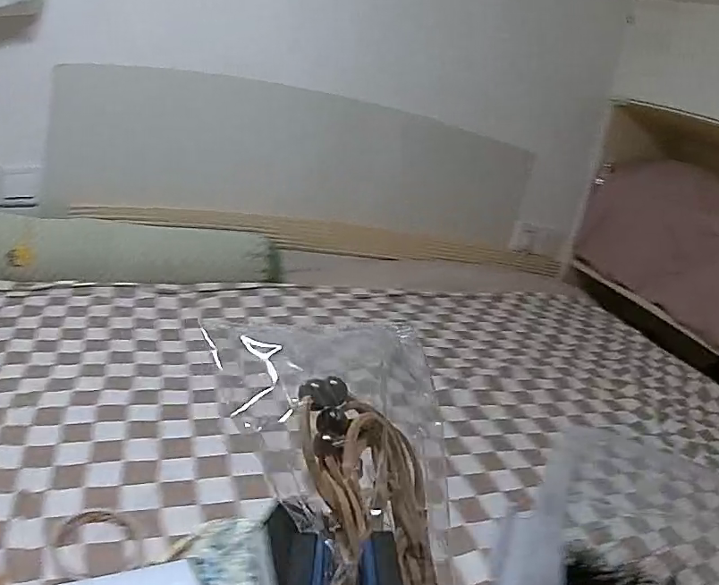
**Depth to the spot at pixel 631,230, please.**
136.1 cm.

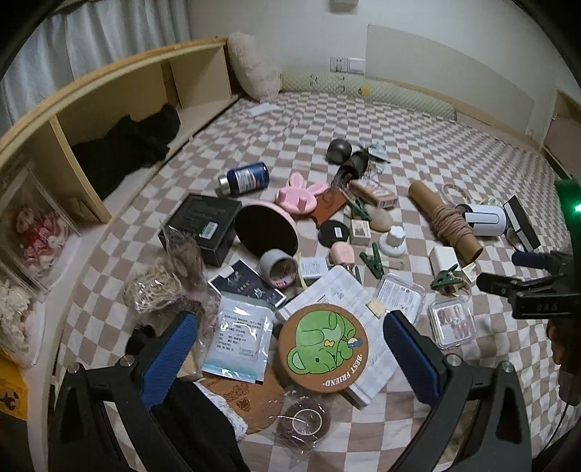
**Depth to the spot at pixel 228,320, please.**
23.2 cm.

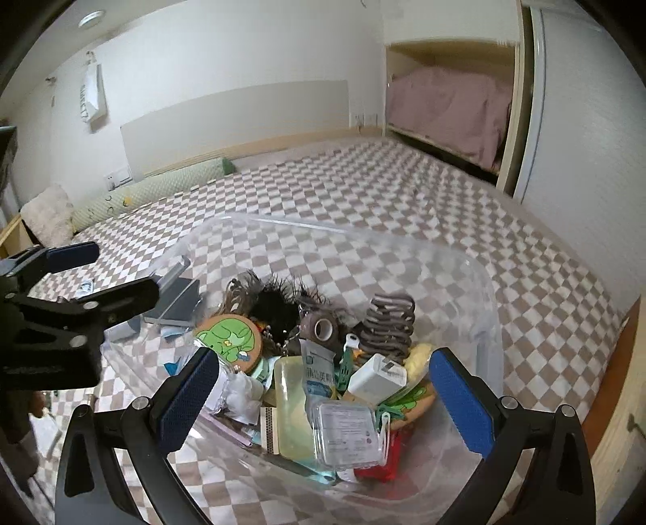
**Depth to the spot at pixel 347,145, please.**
110.9 cm.

